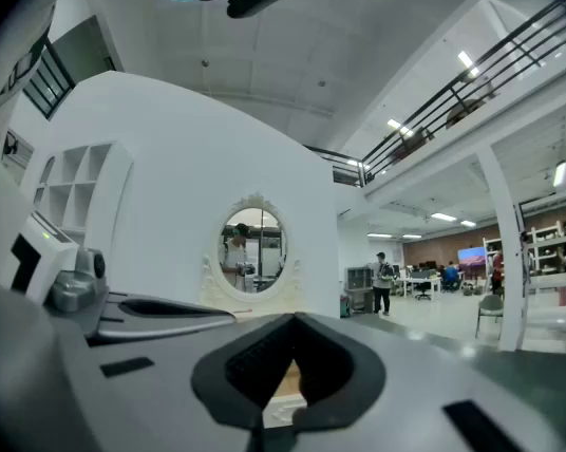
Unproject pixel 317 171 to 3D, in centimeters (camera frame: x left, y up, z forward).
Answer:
(-28.8, 46.8, 130.6)

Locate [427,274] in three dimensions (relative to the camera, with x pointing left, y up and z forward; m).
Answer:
(-4.549, -1.499, 3.784)

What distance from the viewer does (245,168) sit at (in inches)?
44.50

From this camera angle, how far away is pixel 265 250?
109.8 cm

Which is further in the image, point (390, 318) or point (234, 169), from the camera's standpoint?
point (390, 318)

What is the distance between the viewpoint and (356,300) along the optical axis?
11.535 ft

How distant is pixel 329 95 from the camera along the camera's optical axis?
3.387 metres

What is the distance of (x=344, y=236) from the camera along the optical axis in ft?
13.671

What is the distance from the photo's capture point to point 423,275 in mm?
3862

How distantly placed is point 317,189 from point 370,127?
12.954 ft

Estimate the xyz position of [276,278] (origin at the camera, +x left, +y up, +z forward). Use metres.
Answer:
(0.050, -0.359, 1.062)

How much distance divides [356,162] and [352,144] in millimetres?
1119

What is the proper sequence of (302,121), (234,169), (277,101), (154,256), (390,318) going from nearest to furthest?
(154,256), (234,169), (390,318), (277,101), (302,121)

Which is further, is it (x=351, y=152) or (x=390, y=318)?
(x=351, y=152)

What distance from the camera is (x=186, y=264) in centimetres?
91.1

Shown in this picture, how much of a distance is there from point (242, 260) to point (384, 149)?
350.7cm

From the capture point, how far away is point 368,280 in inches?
142.75

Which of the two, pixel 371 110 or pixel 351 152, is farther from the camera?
pixel 351 152

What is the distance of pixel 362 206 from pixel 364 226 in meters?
1.356

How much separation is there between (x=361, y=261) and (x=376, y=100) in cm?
412.1

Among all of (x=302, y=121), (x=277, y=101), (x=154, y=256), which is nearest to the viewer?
(x=154, y=256)

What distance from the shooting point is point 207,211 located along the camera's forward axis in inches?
39.59

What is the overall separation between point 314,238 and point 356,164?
10.886ft
